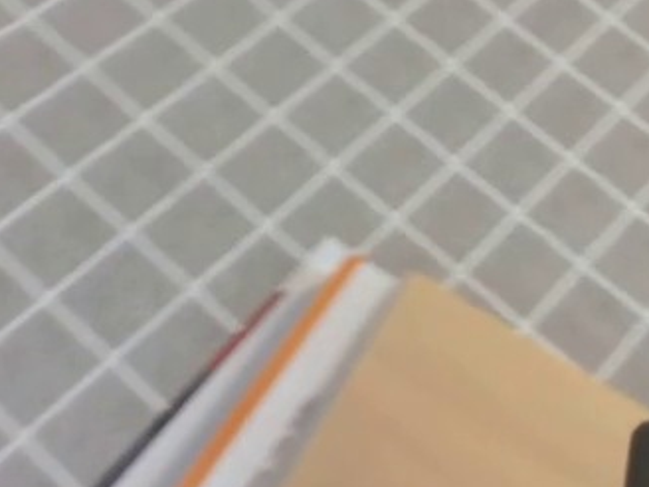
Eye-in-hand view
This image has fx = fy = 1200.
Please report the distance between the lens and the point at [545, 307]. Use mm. Estimated at 537 millimetres.
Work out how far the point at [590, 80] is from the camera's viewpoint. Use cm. Maybe 61.5 centimetres.
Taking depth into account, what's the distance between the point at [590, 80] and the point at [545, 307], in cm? roughly 14.1 centimetres
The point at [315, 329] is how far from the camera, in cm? 48.1 centimetres or so.
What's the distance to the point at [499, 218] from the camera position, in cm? The camera is 55.7 centimetres from the point at [499, 218].
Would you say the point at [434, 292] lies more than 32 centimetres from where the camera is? Yes.
